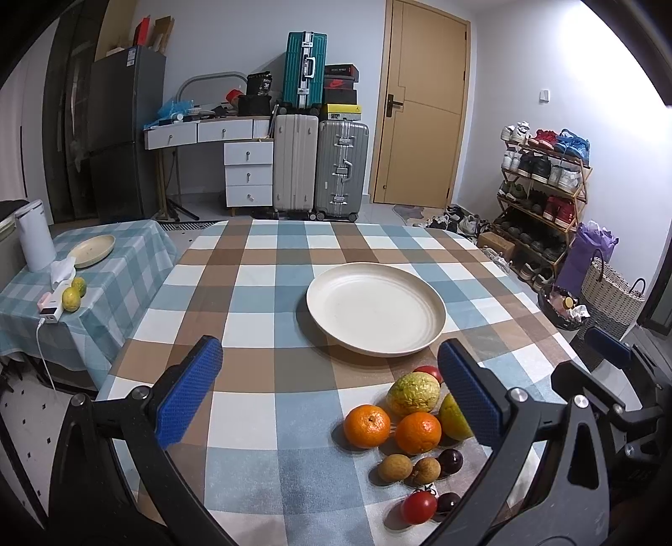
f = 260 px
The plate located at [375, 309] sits 0.4 meters from the camera.
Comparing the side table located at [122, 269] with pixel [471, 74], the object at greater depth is pixel [471, 74].
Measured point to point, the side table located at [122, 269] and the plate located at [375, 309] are 0.7 meters apart.
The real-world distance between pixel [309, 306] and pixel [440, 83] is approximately 2.9 meters.
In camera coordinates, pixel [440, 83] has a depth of 2.1 meters.
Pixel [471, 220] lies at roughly 2.2 meters from the camera.
